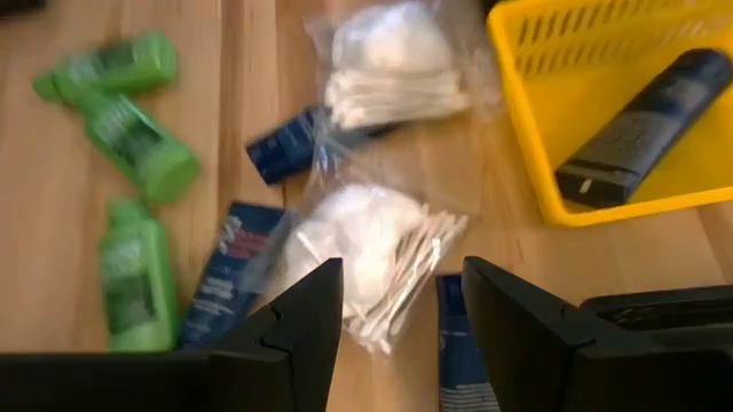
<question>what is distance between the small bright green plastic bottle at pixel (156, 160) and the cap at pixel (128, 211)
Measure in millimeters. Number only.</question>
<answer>34</answer>
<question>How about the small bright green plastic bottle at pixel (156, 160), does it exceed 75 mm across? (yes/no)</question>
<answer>no</answer>
